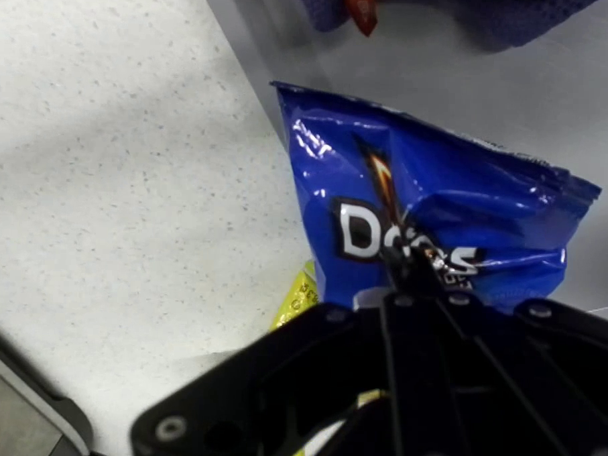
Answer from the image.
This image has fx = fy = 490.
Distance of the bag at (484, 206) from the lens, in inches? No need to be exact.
From the lens, the bag at (484, 206) is about 6in away.
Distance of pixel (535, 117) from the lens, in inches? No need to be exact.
From the lens, pixel (535, 117) is about 10in away.
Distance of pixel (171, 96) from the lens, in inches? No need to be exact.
From the lens, pixel (171, 96) is about 11in away.
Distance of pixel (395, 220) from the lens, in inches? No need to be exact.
From the lens, pixel (395, 220) is about 6in away.
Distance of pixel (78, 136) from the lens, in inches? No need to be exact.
From the lens, pixel (78, 136) is about 11in away.
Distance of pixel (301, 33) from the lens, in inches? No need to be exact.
From the lens, pixel (301, 33) is about 9in away.
